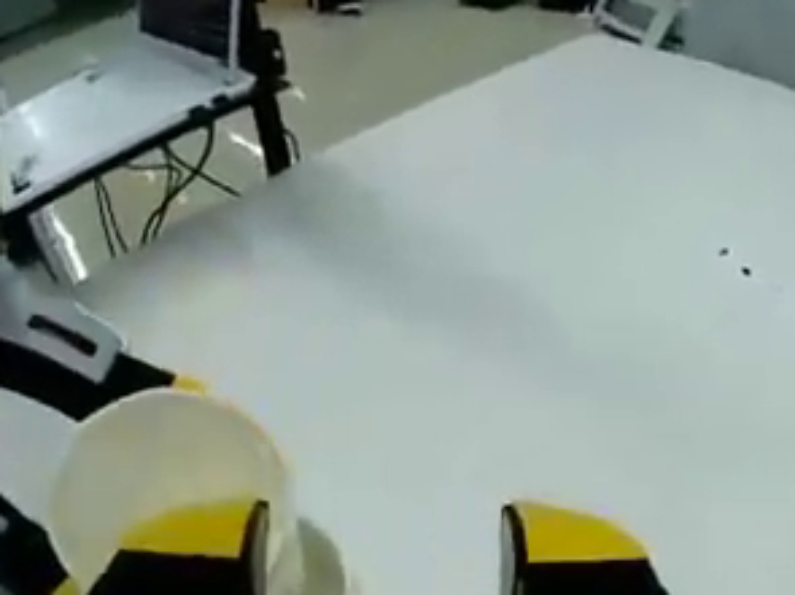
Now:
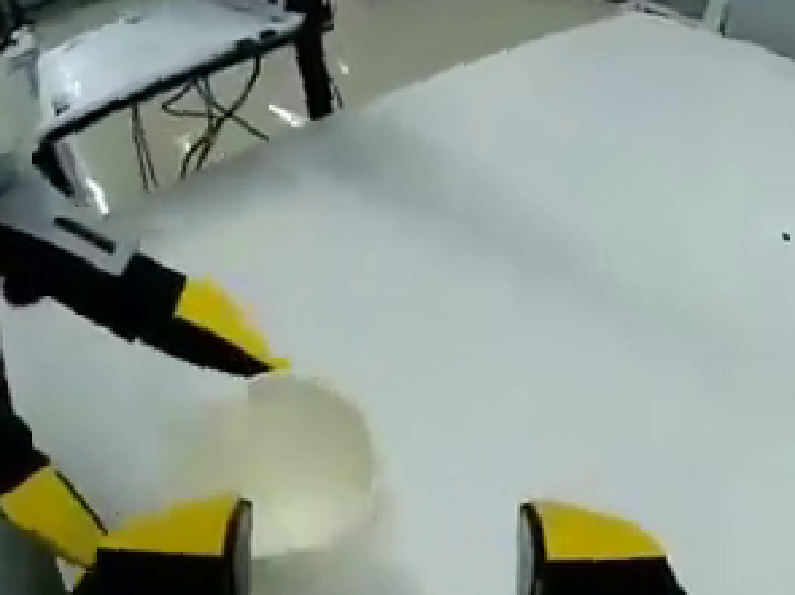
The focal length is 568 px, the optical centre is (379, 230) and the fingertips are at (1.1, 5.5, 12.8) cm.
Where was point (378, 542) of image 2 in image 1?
out of view
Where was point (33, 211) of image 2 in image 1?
[7, 313]
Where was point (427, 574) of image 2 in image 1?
out of view
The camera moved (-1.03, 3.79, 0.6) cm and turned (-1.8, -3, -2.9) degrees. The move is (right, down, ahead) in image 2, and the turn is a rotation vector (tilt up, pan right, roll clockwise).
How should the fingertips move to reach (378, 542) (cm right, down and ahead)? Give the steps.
Match in image 1: out of view, so can't triangulate
Depth: about 26.5 cm
Right of the camera: about -0.1 cm
Down from the camera: about 16.3 cm
Offset = (right, down, depth) - fingertips = (-0.1, 16.3, 26.5) - (1.1, 5.5, 12.8) = (-1.2, 10.8, 13.7) cm
Would the fingertips close on that exact spot? no
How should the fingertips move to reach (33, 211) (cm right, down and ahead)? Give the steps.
Match in image 1: (7, 313)
Lens distortion: too large to triangulate
Depth: about 17.9 cm
Right of the camera: about -12.6 cm
Down from the camera: about -0.7 cm
Offset = (right, down, depth) - fingertips = (-12.6, -0.7, 17.9) - (1.1, 5.5, 12.8) = (-13.7, -6.2, 5.1) cm
Would the fingertips close on that exact spot? no
